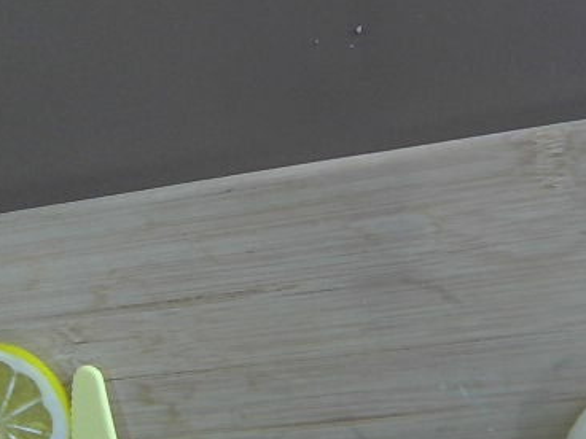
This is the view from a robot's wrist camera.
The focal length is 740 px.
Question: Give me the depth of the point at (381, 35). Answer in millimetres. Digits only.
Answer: 247

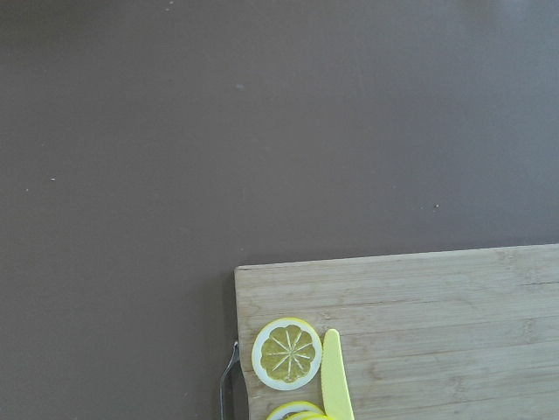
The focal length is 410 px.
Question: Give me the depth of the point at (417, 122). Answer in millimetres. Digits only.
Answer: 379

